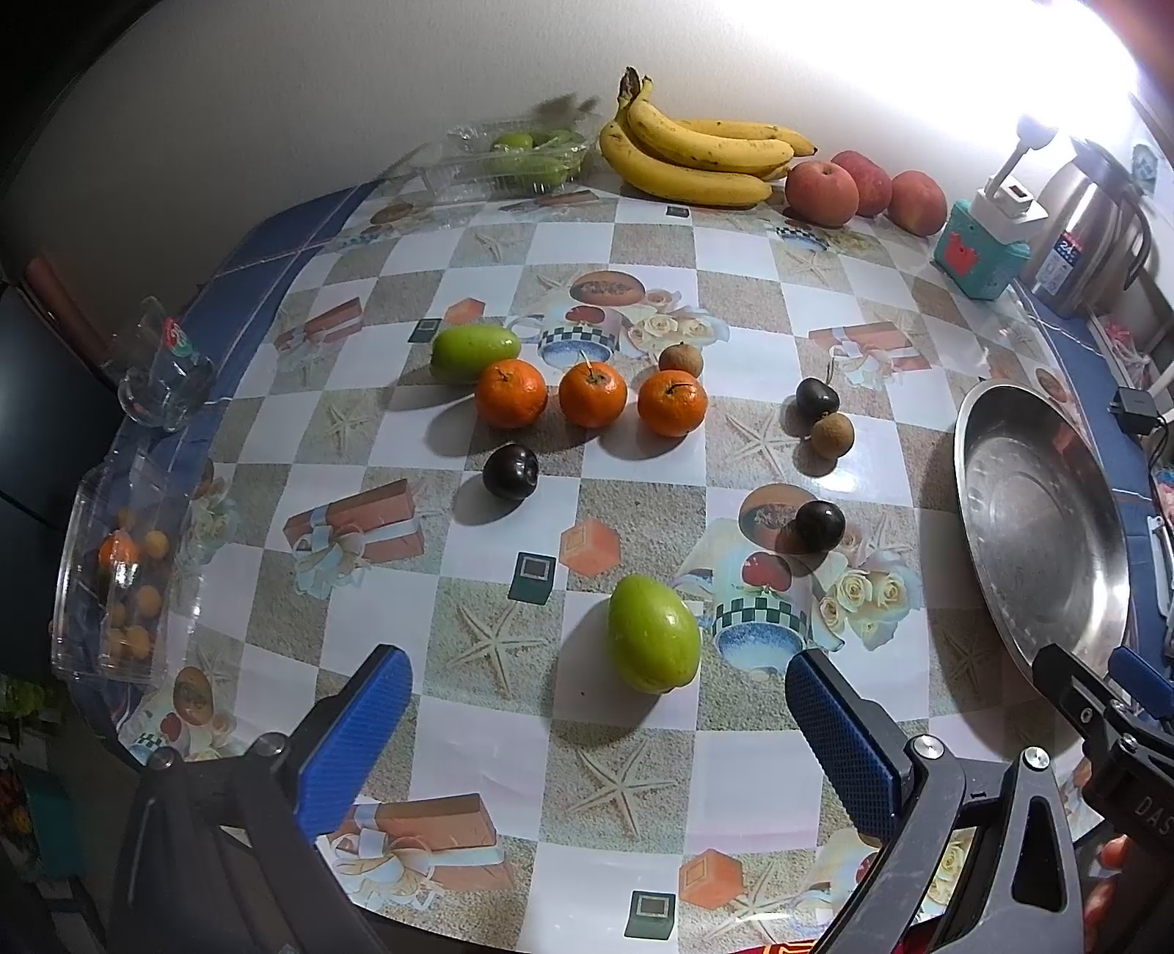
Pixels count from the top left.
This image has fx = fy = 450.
Prompt: Any idea how wide the green fruit is (m)?
Response: 0.037 meters

Prompt: Between the green fruit located at [654, 633] and the wide steel basin located at [976, 419], how far is it (m)?
Response: 0.269 meters

Prompt: Compare the depth of the wide steel basin and the green fruit. Which is farther?
Response: The wide steel basin

